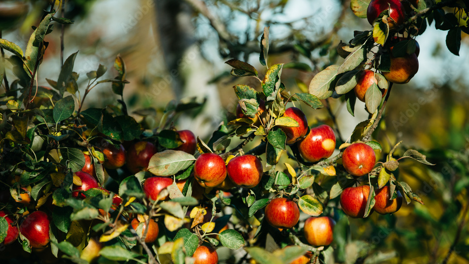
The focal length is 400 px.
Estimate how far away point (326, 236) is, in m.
0.78
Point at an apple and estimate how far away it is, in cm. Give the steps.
Location: (36, 229)
Opposite edges: (35, 211), (38, 248)
Span in the image = sqrt((38 - 35)^2 + (248 - 211)^2) = 37 px
Actual span: about 6.8 cm
Distance = focal length * actual span / span in the image = 400 * 6.8 / 37 = 73.5 cm
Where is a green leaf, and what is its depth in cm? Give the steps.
Location: (169, 162)
Opposite edges: (147, 167), (194, 157)
Span in the image = sqrt((194 - 147)^2 + (167 - 157)^2) = 48 px
Actual span: about 9.1 cm
Distance = focal length * actual span / span in the image = 400 * 9.1 / 48 = 75.8 cm
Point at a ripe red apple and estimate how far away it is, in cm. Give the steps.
Location: (317, 144)
Opposite edges: (303, 158), (332, 130)
Span in the image = sqrt((332 - 303)^2 + (158 - 130)^2) = 40 px
Actual span: about 8.0 cm
Distance = focal length * actual span / span in the image = 400 * 8.0 / 40 = 80.0 cm
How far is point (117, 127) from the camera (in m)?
0.79
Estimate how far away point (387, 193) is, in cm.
76.0
